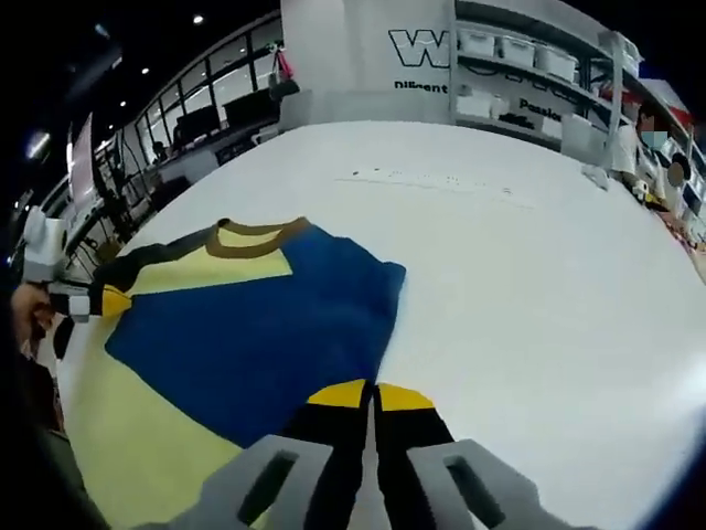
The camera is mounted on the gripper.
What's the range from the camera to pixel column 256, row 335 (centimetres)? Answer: 14.3 cm
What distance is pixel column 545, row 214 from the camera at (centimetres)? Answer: 23.8 cm
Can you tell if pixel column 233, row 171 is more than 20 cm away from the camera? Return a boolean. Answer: True
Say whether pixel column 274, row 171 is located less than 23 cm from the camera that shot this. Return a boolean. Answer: False
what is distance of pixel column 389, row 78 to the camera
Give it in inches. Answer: 67.2 in
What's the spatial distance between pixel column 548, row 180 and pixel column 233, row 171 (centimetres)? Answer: 70.3 cm
